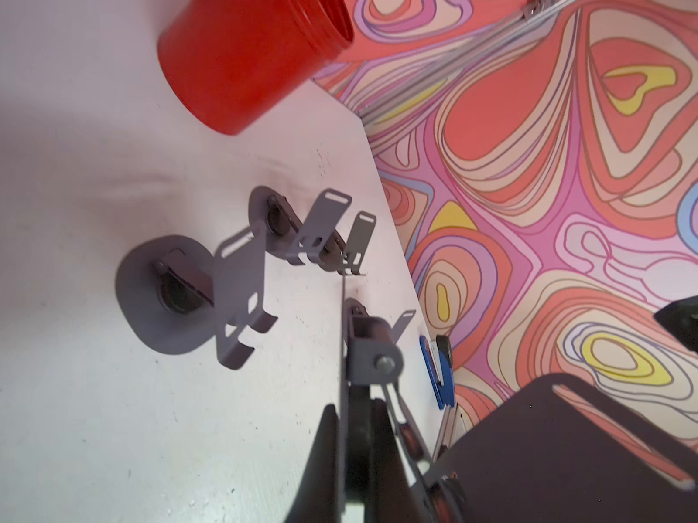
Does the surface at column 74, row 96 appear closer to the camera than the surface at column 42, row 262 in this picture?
No
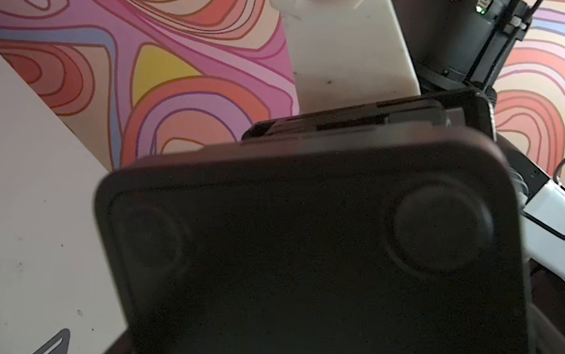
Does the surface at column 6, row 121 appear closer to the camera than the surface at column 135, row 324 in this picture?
No
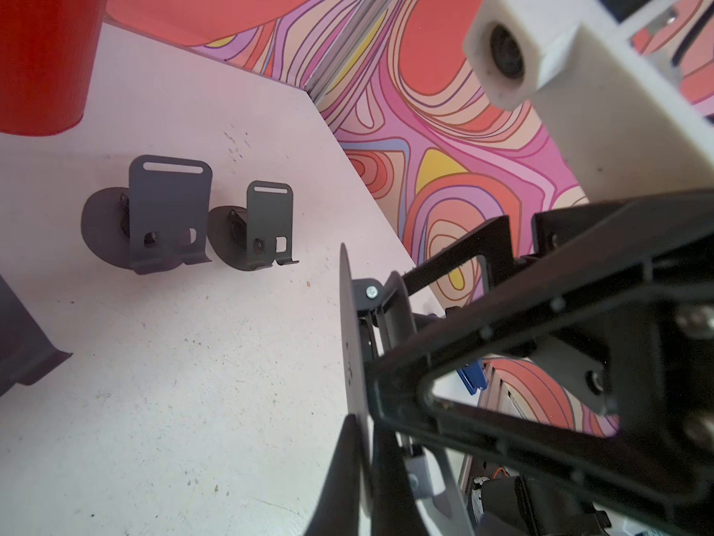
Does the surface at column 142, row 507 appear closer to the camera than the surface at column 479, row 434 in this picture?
No
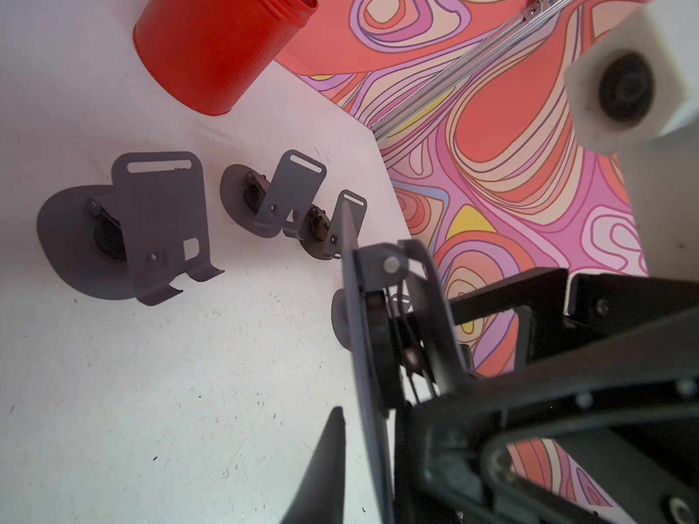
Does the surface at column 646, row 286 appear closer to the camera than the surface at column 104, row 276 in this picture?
Yes
